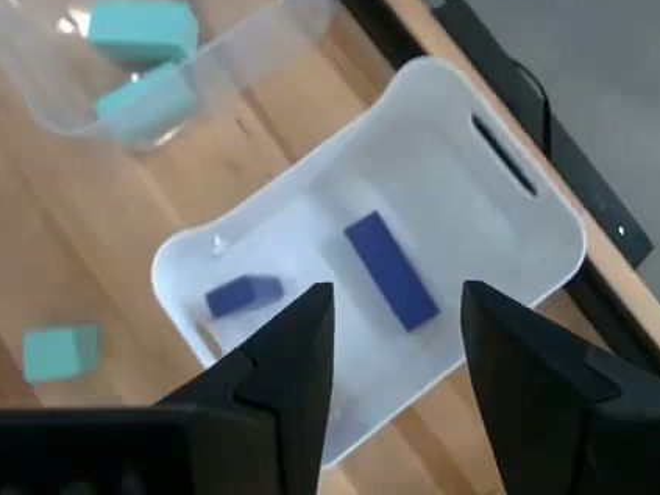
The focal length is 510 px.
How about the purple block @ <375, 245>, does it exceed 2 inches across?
no
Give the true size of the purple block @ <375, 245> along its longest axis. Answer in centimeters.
Maybe 7 centimeters.
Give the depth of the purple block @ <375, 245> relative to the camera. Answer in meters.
I'd estimate 0.32 meters.
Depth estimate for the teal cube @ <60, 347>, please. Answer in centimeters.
Maybe 30 centimeters.
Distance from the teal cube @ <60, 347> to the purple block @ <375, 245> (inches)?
Just about 8 inches.
